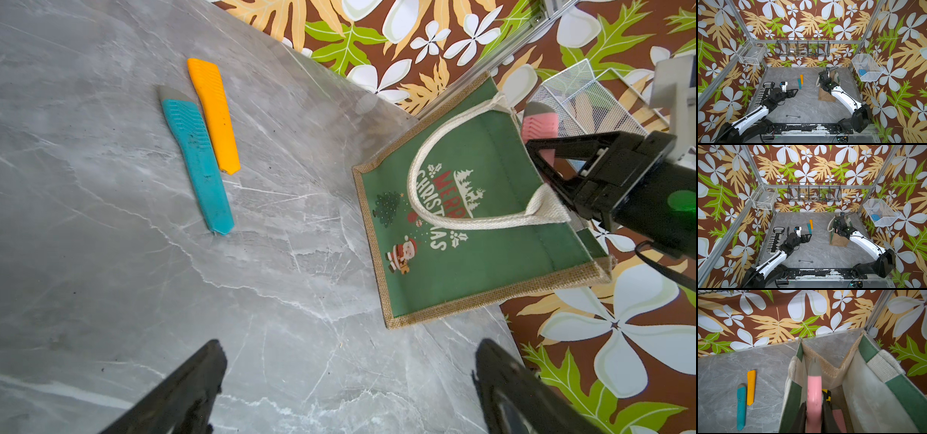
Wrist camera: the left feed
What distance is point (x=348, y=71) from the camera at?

61.2cm

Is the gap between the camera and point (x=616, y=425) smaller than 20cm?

No

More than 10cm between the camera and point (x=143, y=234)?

Yes

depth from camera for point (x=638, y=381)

51.0cm

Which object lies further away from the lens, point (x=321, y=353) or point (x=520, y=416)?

Point (x=321, y=353)

